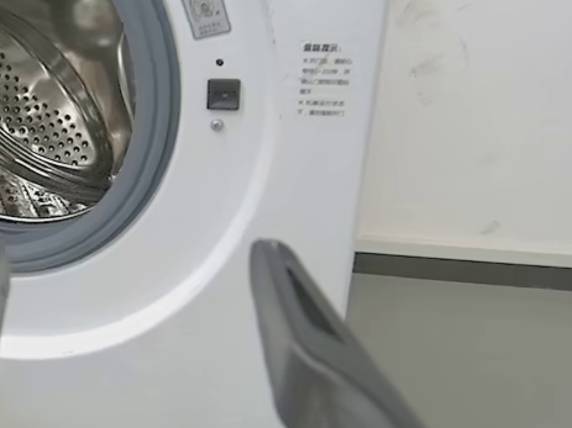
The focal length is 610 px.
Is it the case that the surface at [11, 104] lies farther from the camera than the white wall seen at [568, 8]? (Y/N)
N
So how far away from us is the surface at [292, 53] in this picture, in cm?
40 cm
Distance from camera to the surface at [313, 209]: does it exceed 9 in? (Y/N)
Y
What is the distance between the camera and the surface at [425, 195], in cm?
110 cm
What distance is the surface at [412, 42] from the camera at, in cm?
99 cm
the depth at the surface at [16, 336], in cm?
52 cm
